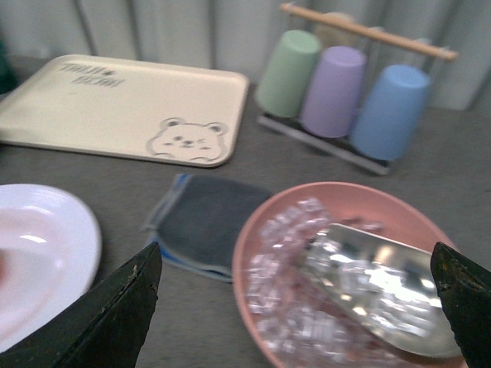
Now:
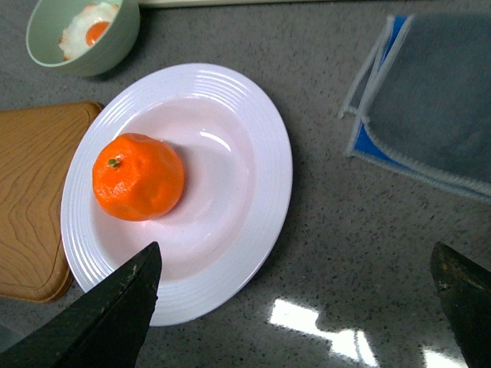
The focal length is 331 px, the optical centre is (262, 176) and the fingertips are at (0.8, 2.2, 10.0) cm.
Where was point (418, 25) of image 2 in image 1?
[194, 179]
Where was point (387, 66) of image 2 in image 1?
[175, 201]
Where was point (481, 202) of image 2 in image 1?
[224, 281]
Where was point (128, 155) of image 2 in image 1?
out of view
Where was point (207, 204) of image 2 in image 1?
[15, 294]
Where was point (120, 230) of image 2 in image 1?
out of view
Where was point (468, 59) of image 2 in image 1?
[219, 201]
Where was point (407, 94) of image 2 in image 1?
[185, 217]
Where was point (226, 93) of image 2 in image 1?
[53, 206]
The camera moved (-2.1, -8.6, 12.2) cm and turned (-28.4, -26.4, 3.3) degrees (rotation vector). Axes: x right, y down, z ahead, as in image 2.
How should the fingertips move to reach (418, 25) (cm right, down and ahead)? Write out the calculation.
Match in image 1: (194, 179)
Lens distortion: small
Without the rotation = (194, 179) rotated by (28.4, 26.4, -3.3) degrees = (349, -4)
Parallax in x = 349 - 418 = -69 px
Pixels from centre = 349 - 262 = 87 px
Depth = (focal length × move right - pixels from centre × move ahead) / parallax = (331 × (-2.1) - 87 × 12.2) / (-69) = (-695.1 - 1061.4) / (-69) = -1756.5 / (-69) = 25.5 cm
Right of the camera ≈ 12.2 cm
Down from the camera ≈ -11.9 cm
From the fingertips = (right, down, depth) - fingertips = (12.2, -11.9, 25.5) - (0.8, 2.2, 10.0) = (11.4, -14.1, 15.5) cm
If I closed now, would that point be between the fingertips? no
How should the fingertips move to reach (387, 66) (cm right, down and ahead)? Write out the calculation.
Match in image 1: (175, 201)
Lens distortion: small
Without the rotation = (175, 201) rotated by (28.4, 26.4, -3.3) degrees = (329, 26)
Parallax in x = 329 - 387 = -58 px
Pixels from centre = 329 - 262 = 67 px
Depth = (focal length × move right - pixels from centre × move ahead) / parallax = (331 × (-2.1) - 67 × 12.2) / (-58) = (-695.1 - 817.4) / (-58) = -1512.5 / (-58) = 26.1 cm
Right of the camera ≈ 10.0 cm
Down from the camera ≈ -8.8 cm
From the fingertips = (right, down, depth) - fingertips = (10.0, -8.8, 26.1) - (0.8, 2.2, 10.0) = (9.2, -11.0, 16.1) cm
If I closed now, would that point be between the fingertips? no
